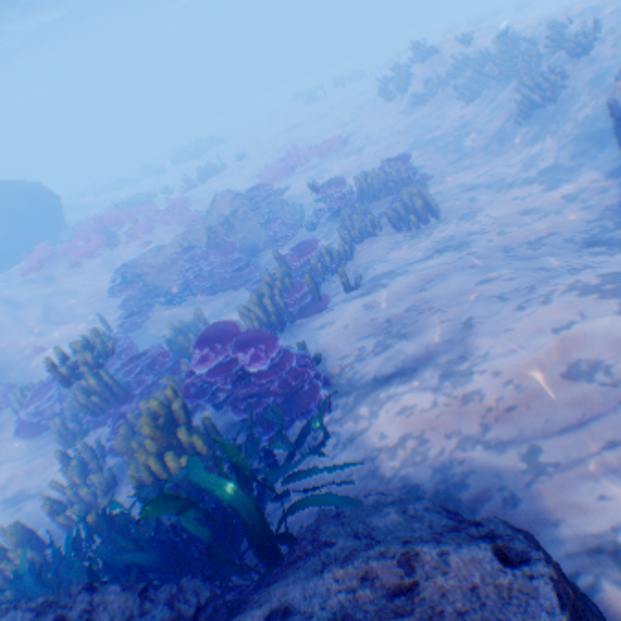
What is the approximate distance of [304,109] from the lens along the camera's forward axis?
38.1 m

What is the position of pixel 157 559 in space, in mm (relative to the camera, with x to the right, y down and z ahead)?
(-1305, 2089, 5271)

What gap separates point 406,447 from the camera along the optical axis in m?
5.80

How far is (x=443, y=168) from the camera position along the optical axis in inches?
668

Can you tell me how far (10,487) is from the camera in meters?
11.8

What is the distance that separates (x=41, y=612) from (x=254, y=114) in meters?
49.2

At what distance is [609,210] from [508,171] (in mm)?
4130

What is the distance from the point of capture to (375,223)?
14785 mm

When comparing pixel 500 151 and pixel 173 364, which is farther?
pixel 500 151

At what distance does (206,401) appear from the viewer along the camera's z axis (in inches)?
323

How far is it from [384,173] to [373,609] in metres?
14.3

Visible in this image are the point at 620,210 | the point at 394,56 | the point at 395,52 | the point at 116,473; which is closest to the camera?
the point at 116,473

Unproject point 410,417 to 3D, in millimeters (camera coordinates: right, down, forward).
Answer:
(1025, 1063, 6133)

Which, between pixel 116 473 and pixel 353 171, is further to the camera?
pixel 353 171

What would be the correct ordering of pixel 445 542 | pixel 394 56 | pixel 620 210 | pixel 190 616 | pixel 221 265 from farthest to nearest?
1. pixel 394 56
2. pixel 221 265
3. pixel 620 210
4. pixel 190 616
5. pixel 445 542

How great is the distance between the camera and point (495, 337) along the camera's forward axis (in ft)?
21.5

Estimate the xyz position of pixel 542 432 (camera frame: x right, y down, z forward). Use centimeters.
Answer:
(196, 100, 506)

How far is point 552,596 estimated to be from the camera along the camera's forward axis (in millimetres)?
2946

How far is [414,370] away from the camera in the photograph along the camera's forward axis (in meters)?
6.86

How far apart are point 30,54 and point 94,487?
187 feet

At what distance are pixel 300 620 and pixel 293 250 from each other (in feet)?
35.5

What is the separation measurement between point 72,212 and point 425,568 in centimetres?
3639

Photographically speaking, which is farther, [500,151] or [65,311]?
[65,311]
